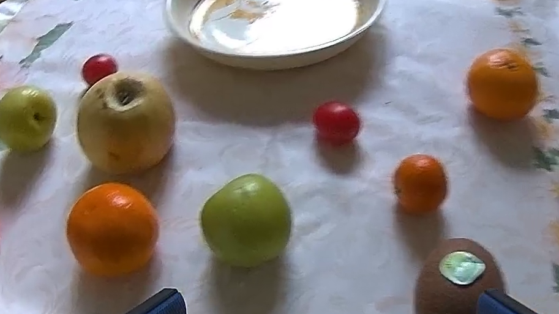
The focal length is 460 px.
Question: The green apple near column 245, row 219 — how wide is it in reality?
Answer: around 0.050 m

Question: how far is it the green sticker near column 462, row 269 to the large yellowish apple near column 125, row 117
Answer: around 0.211 m

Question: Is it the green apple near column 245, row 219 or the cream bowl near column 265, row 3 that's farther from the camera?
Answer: the cream bowl

